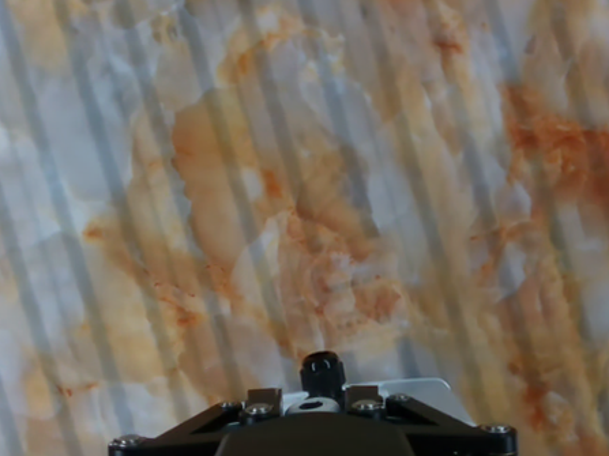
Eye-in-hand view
Range to the spot at (594, 377)? (Unit: cm) Digits only.
41.9
More than 80 cm between the camera and the spot at (56, 15)? True or false?
False
From where this photo was taken, how far away is the spot at (596, 89)? (Unit: cm) Digits only.
41.5
What depth would a depth sensor at the camera report for the spot at (387, 249)? (Unit: cm) Digits only.
42.3
How far into the scene is the spot at (2, 184), counting from the camera? (Unit: cm) Digits only.
43.1
I want to know how far the spot at (184, 213) is from the camera. (Unit: cm) Digits only.
42.8
